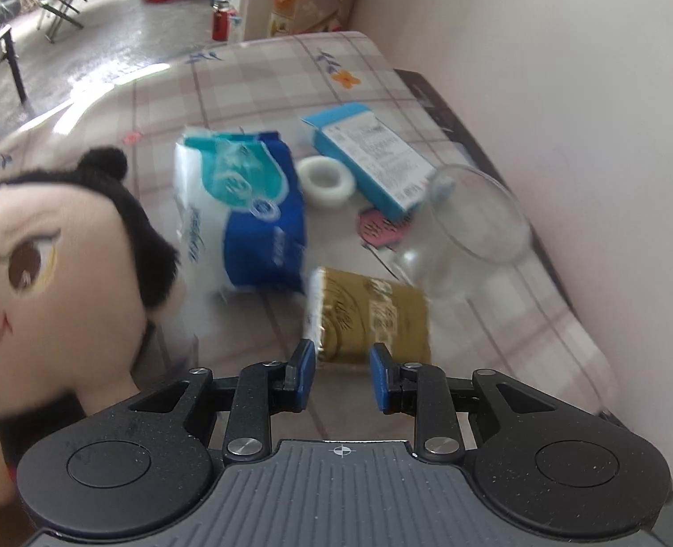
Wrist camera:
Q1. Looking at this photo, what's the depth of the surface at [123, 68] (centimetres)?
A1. Looks like 92.2 centimetres.

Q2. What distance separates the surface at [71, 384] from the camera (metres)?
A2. Roughly 0.090 metres from the viewpoint.

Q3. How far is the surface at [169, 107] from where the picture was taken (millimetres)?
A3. That's 270 millimetres.

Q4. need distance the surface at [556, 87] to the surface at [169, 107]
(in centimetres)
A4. About 47.6 centimetres apart.

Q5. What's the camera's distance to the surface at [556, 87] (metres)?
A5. 0.328 metres from the camera.

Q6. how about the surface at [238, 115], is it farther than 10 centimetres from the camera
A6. yes

